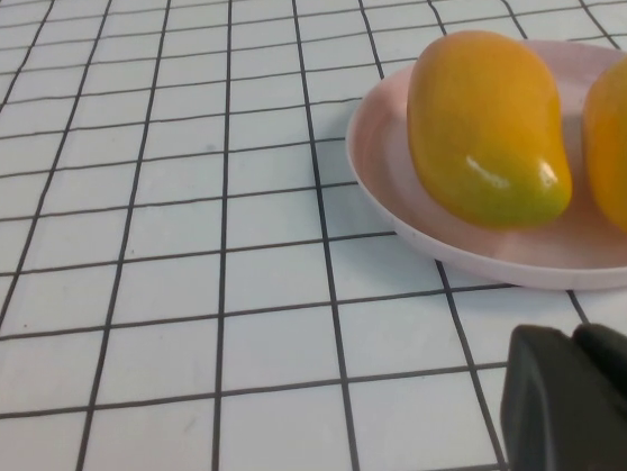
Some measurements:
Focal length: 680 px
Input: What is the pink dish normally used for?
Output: Holding or serving food
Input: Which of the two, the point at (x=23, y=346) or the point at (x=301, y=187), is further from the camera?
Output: the point at (x=301, y=187)
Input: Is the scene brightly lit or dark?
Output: Brightly lit
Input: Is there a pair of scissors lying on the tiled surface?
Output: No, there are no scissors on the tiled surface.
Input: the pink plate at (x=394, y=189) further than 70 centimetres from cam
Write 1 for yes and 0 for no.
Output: 0
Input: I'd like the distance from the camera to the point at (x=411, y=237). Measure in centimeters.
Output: Close to 29.6 centimetres.
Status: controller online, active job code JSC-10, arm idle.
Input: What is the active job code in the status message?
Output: JSC-10
